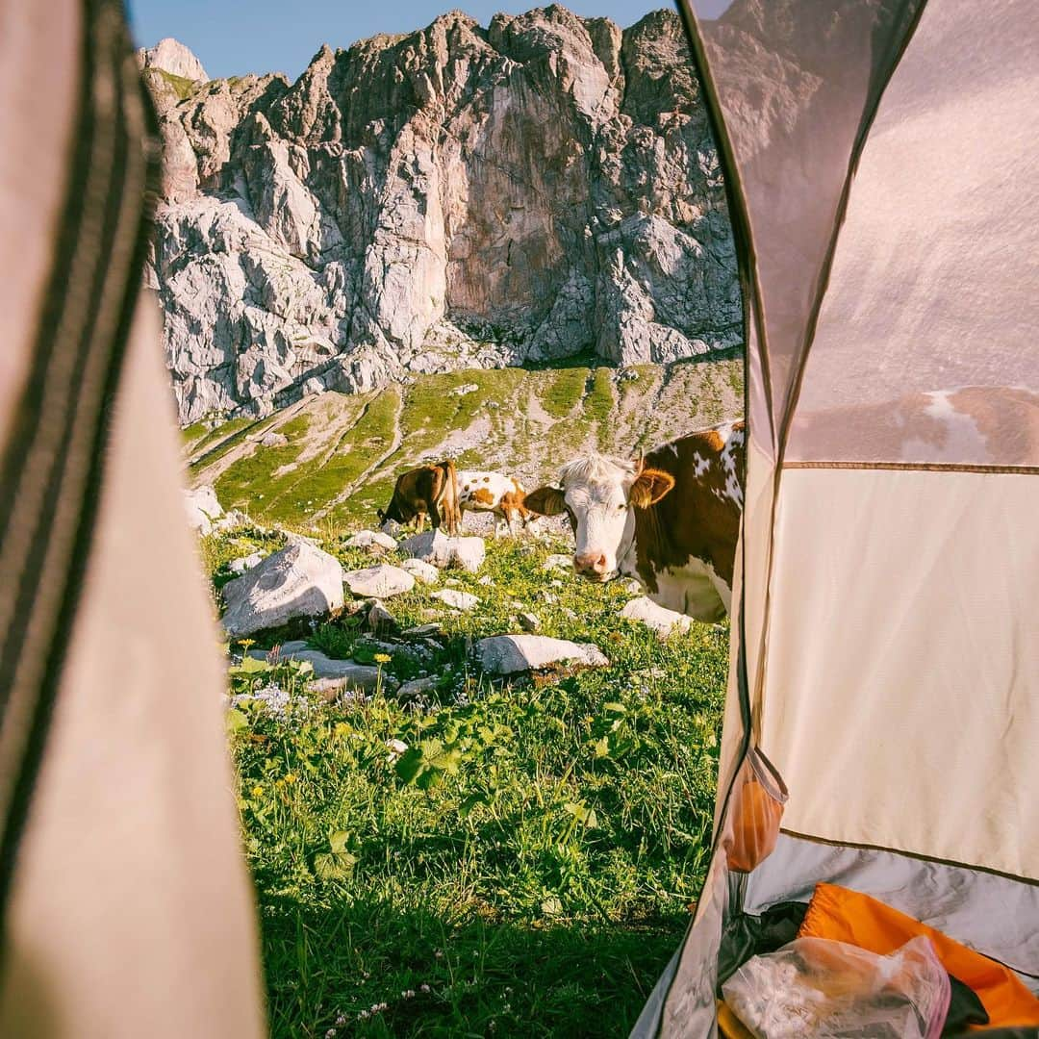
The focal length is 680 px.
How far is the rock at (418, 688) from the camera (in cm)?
521.5
